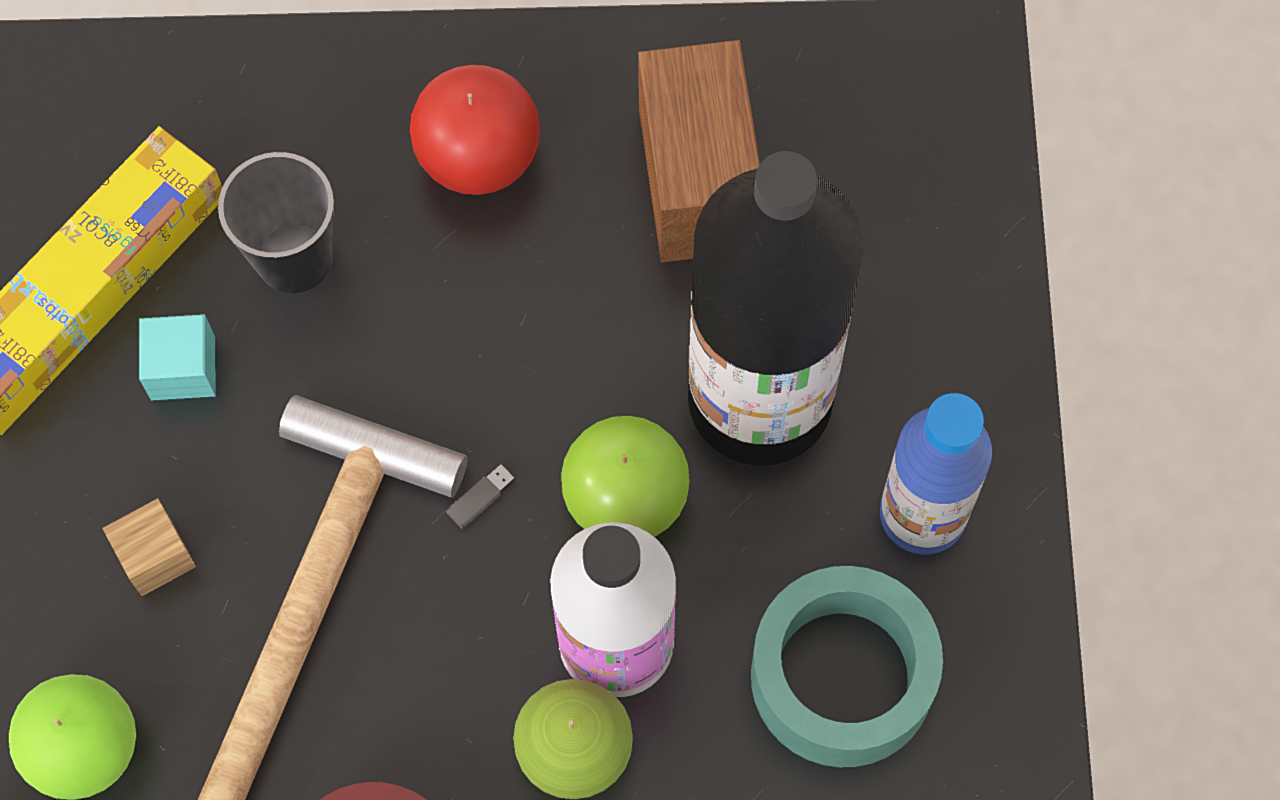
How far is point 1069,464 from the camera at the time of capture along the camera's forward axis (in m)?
2.391

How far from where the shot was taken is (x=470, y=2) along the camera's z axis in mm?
2565

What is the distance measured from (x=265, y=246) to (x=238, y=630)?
0.797ft

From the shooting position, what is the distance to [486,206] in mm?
1547

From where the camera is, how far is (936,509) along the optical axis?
138.6 centimetres

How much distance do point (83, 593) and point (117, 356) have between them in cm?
15.0

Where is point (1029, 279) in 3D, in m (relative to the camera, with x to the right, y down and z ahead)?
(0.240, -0.074, 1.529)

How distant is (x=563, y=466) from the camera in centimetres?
144.6

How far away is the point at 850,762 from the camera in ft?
4.640

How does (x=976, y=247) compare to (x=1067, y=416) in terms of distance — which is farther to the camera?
(x=1067, y=416)

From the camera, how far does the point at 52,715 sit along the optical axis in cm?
137.4

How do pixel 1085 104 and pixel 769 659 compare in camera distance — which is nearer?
pixel 769 659

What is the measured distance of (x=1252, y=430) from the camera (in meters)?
2.401

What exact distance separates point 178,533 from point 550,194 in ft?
1.017

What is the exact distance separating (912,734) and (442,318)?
1.250 ft

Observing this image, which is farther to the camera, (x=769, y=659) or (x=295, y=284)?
(x=295, y=284)

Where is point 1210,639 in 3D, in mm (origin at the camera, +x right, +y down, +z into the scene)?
(535, 225, 2331)
